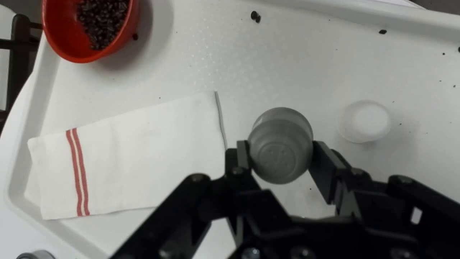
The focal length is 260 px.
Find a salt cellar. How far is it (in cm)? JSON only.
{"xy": [280, 145], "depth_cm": 14.8}
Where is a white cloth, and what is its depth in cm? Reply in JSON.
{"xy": [133, 154], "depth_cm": 38.7}
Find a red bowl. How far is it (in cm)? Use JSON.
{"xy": [62, 32], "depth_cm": 40.1}
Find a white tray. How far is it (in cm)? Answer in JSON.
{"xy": [305, 68], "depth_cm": 31.0}
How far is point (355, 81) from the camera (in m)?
0.291
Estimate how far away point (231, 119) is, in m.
0.342
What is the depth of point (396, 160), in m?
0.278
